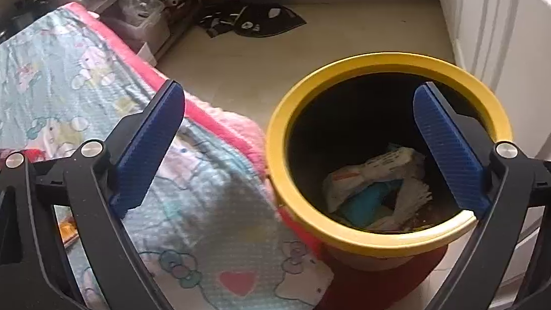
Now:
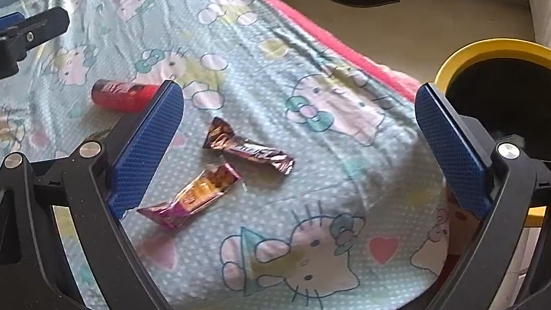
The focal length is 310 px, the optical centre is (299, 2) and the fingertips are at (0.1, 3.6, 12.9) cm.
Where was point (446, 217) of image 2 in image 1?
[306, 248]
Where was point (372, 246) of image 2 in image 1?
[223, 279]
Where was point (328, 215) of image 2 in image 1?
[153, 251]
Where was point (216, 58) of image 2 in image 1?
[81, 120]
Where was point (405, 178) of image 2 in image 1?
[229, 217]
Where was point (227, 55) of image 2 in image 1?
[89, 116]
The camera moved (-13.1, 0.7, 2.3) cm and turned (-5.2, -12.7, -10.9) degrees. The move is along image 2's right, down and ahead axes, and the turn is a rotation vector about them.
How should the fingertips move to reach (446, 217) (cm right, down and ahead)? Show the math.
Same point in image 1: (306, 248)
Lens distortion: too large to triangulate
Depth by eye ~ 22.0 cm
Right of the camera ~ 14.3 cm
Down from the camera ~ 20.9 cm
Offset = (right, down, depth) - fingertips = (14.3, 20.9, 22.0) - (0.1, 3.6, 12.9) = (14.2, 17.3, 9.1) cm
Between the fingers? no
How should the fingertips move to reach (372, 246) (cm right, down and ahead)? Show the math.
Same point in image 1: (223, 279)
Lens distortion: too large to triangulate
Depth by eye ~ 19.6 cm
Right of the camera ~ 6.2 cm
Down from the camera ~ 20.7 cm
Offset = (right, down, depth) - fingertips = (6.2, 20.7, 19.6) - (0.1, 3.6, 12.9) = (6.1, 17.1, 6.7) cm
Between the fingers? no
